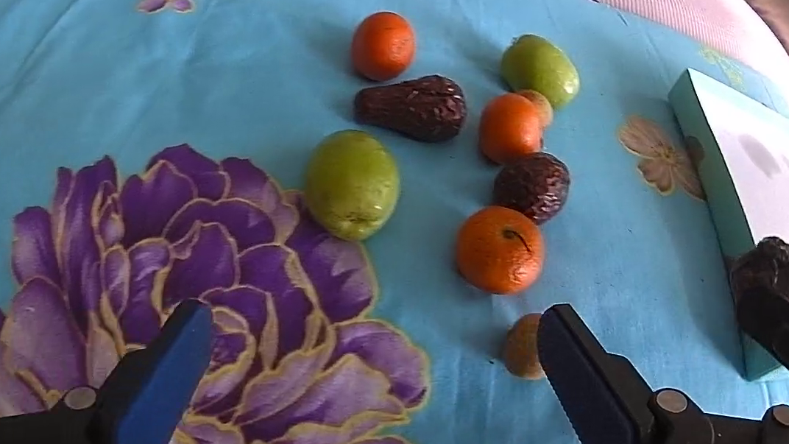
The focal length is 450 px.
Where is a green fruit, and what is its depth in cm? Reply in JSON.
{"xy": [354, 182], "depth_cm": 16.8}
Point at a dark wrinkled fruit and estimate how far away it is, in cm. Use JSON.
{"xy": [427, 110], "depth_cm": 21.6}
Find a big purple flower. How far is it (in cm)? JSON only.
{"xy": [280, 442], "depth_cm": 12.9}
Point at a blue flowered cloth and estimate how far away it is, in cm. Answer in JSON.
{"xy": [92, 149], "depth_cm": 18.1}
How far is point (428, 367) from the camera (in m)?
0.155
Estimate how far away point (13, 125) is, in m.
0.177
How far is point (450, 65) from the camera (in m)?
0.271
